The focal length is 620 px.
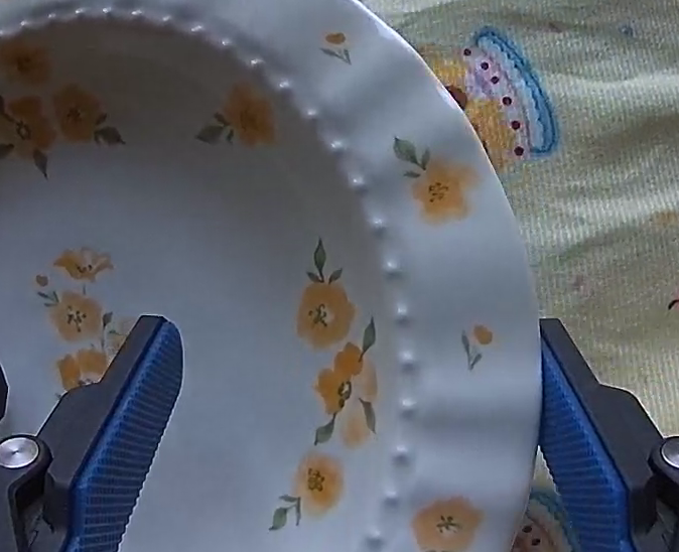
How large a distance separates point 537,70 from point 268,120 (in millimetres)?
71

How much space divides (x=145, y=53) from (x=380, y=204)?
0.065 meters

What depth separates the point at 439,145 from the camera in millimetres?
112

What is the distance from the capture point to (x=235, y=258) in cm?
13.8

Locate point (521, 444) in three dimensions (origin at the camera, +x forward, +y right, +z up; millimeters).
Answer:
(103, 31, -30)

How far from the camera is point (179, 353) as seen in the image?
0.119 metres

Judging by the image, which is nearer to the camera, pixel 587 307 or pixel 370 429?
pixel 370 429

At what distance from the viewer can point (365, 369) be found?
0.389 ft

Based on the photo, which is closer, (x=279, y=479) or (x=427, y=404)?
(x=427, y=404)

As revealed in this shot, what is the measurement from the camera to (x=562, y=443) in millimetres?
95

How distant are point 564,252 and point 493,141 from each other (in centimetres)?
3.2

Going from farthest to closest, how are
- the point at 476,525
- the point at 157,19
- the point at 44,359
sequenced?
1. the point at 44,359
2. the point at 157,19
3. the point at 476,525

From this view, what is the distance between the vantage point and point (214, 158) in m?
0.136

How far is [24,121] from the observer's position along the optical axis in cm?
14.3

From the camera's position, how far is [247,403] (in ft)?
0.441

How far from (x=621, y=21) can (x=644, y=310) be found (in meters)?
0.077

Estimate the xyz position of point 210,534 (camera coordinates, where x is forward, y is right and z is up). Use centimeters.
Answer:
(13.0, -2.9, -5.9)

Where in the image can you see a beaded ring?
(152, 267)
